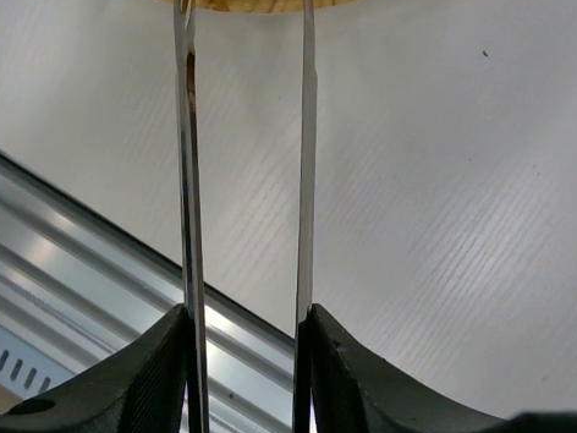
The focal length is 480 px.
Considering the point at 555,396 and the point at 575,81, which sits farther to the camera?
the point at 555,396

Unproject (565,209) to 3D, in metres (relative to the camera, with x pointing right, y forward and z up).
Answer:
(0.139, 0.248, 0.003)

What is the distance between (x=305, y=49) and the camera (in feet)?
0.82

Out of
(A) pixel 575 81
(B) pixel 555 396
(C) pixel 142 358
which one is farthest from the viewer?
(B) pixel 555 396

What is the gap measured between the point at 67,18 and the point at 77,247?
0.426 ft

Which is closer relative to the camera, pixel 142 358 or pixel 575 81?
pixel 142 358

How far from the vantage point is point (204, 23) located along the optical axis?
256 mm

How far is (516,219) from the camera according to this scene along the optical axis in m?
0.25

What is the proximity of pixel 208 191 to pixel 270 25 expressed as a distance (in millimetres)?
93

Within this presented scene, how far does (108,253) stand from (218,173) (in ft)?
0.28

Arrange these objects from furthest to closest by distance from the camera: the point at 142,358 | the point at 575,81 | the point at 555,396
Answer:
the point at 555,396, the point at 575,81, the point at 142,358

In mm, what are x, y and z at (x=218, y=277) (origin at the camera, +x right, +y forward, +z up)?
(-41, 275, -35)

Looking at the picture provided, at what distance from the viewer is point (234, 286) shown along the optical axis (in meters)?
0.27

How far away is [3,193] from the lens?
0.28m

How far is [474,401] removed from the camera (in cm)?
26.7

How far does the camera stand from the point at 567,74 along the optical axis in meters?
0.24

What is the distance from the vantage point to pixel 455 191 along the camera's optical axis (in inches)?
9.95

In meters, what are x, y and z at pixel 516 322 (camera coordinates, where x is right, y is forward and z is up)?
(0.121, 0.258, -0.056)

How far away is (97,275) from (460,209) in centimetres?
21.0

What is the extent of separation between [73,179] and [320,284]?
0.516 ft

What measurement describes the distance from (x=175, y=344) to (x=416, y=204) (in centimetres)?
17.7

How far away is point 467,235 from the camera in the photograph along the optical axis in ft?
0.84
